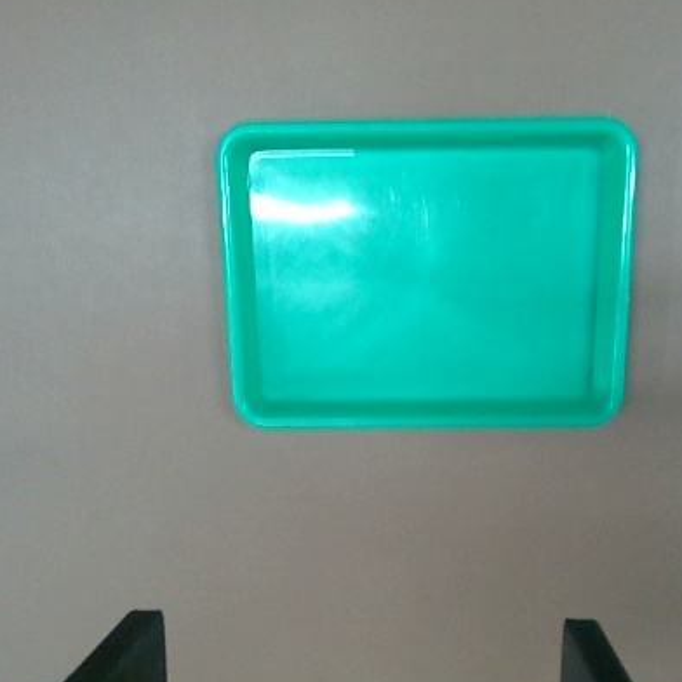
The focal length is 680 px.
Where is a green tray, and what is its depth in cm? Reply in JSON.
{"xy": [427, 272], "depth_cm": 58.1}
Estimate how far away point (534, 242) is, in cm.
57.4
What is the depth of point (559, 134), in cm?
54.0
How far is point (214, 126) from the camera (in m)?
0.554
